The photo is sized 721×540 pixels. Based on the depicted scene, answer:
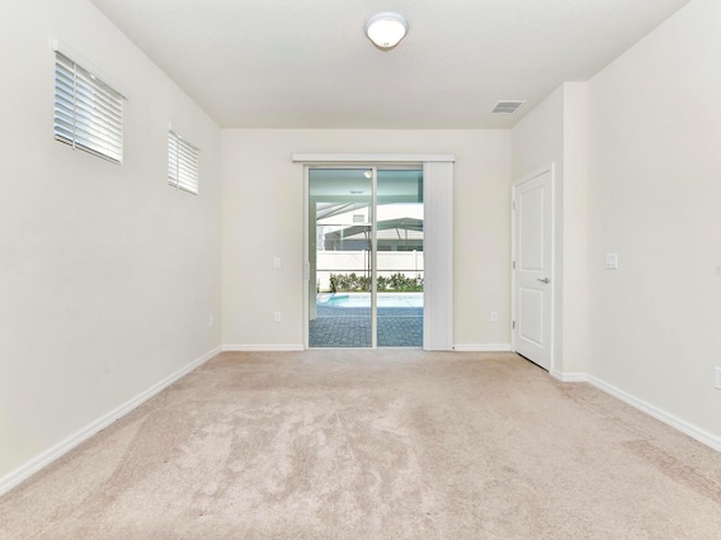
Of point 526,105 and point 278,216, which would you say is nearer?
point 526,105

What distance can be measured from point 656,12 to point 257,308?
4.31 metres

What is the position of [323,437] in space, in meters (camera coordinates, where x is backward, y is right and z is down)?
(-2.12, -0.23, 1.04)

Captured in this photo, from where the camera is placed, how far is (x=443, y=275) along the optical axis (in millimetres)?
4184

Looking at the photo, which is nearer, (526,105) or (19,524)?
(19,524)

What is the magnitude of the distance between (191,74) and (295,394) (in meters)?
2.86

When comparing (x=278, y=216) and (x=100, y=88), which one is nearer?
(x=100, y=88)

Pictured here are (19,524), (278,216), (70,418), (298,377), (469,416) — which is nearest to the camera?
(19,524)

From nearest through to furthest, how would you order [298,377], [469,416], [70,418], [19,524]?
1. [19,524]
2. [70,418]
3. [469,416]
4. [298,377]

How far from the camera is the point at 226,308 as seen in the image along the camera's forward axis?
4190 mm

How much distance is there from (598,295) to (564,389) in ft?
2.83

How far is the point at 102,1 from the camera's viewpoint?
209 centimetres

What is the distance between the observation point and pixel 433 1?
2107mm

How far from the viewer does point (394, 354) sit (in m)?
4.02

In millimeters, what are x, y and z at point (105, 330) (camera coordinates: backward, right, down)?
(-2258, -1682, 398)

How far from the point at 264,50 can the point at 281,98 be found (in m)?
0.77

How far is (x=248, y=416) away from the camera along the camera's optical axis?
2412mm

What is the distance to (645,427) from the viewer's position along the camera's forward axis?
2.26m

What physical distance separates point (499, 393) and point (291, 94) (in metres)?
3.27

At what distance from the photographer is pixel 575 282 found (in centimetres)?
313

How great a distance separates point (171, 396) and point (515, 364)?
10.8ft

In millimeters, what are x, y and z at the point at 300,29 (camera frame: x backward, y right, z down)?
(-2350, -414, -1646)

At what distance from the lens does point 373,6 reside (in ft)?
7.04
